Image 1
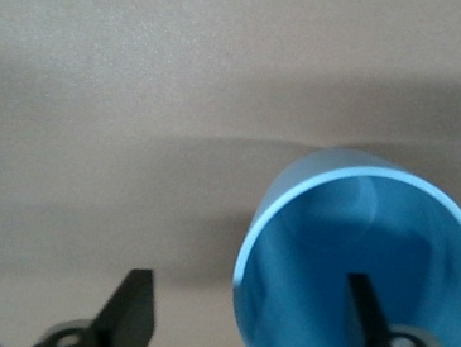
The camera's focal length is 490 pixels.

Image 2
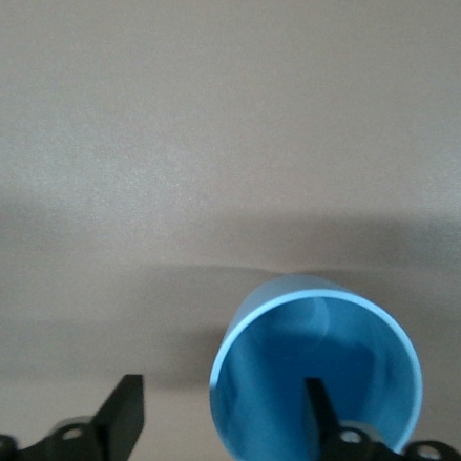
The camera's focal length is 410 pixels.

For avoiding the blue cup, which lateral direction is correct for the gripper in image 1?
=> Left.
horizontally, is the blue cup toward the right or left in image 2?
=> Right.
